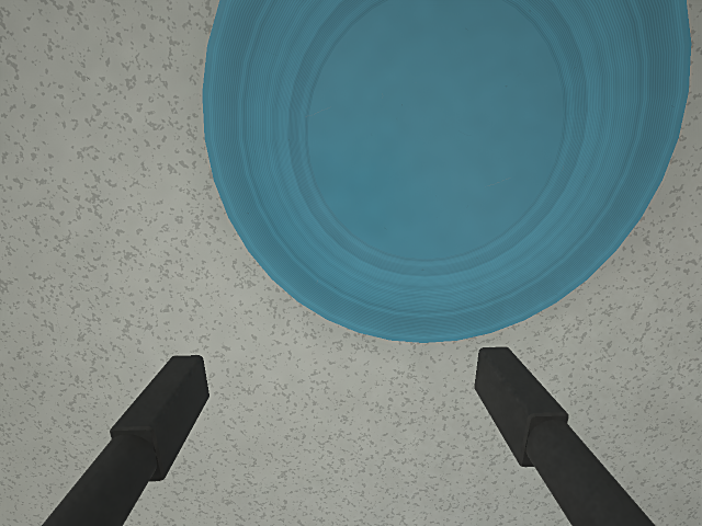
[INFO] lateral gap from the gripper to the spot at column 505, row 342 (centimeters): 11.1 right
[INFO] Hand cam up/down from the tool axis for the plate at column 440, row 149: up
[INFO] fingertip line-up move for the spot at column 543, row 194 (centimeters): 11.5 right / 4.3 up
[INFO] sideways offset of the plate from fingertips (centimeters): 5.5 right
